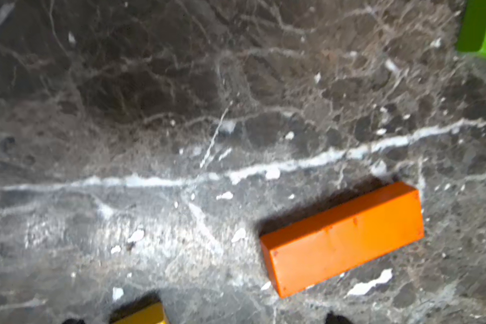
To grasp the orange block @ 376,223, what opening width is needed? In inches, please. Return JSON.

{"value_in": 1.3}

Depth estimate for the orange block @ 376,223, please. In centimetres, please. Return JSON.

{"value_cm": 18.0}

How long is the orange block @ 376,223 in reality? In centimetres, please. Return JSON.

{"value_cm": 9.0}

